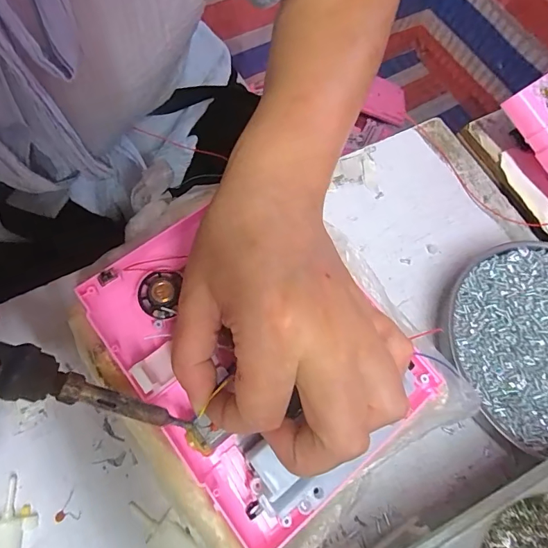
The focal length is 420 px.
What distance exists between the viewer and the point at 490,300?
0.298m

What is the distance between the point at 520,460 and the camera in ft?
0.899

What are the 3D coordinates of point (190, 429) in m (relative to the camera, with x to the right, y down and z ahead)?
(-0.042, 0.073, 0.209)

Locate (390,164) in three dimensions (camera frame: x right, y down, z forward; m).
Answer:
(0.090, -0.089, 0.337)

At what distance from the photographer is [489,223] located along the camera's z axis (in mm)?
330

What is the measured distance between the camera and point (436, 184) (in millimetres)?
337

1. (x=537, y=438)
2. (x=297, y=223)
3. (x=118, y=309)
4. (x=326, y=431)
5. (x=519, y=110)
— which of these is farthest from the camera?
(x=519, y=110)

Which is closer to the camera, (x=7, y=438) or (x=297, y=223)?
(x=297, y=223)

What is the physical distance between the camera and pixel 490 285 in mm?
299

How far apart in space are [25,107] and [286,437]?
207 millimetres

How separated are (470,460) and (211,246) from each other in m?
0.208

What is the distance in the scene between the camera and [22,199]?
1.049 feet

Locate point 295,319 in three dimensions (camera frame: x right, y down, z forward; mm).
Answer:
(7, 16, 164)

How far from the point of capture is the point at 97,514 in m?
0.236

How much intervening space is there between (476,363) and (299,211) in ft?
0.540

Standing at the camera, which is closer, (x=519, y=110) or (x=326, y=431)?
(x=326, y=431)

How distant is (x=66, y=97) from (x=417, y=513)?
305mm

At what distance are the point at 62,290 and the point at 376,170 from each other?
0.244 metres

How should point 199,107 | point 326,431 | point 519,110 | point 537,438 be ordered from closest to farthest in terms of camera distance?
point 326,431
point 537,438
point 519,110
point 199,107

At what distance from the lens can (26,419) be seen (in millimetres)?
244

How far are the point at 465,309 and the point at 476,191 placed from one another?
0.105 metres

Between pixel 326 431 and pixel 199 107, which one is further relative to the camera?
pixel 199 107

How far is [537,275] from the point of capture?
0.981 feet
